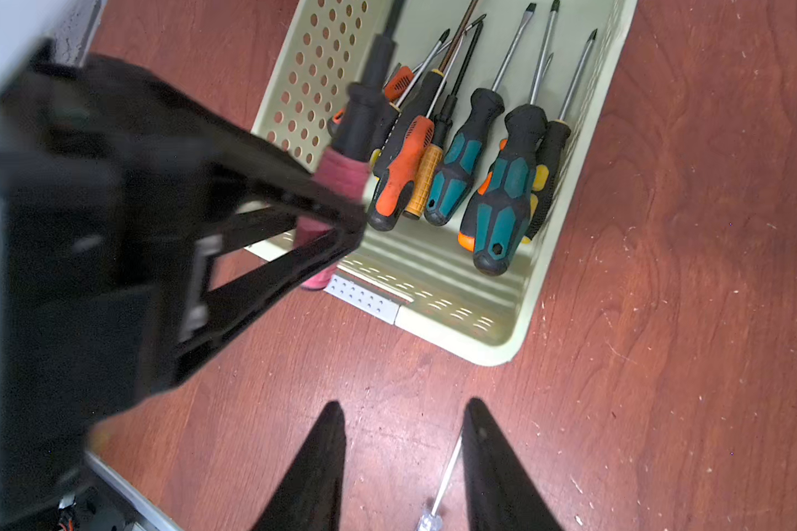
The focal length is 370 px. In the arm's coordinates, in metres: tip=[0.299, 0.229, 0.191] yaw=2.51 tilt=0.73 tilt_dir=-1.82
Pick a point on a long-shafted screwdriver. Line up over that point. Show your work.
Long-shafted screwdriver: pixel (547, 156)
Where the gripper would land: (475, 362)
Gap right in the picture ≈ 0.044 m
Gap up in the picture ≈ 0.120 m
Picture right, in the arm's axes = (cos(yaw), sin(yaw)) = (cos(2.51), sin(2.51)) = (-0.807, 0.590)
Picture up, in the arm's axes = (-sin(yaw), cos(yaw)) = (-0.590, -0.807)
Move = gap right × picture right + gap up × picture up = 0.044 × (-0.807, 0.590) + 0.120 × (-0.590, -0.807) = (-0.106, -0.071) m
Goal = tip + move = (0.299, 0.229) + (-0.106, -0.071) = (0.193, 0.158) m
Distance to move = √((-0.106)² + (-0.071)²) = 0.128 m
Lined up to begin with (within 0.02 m)? 0.128 ≥ 0.02, so no
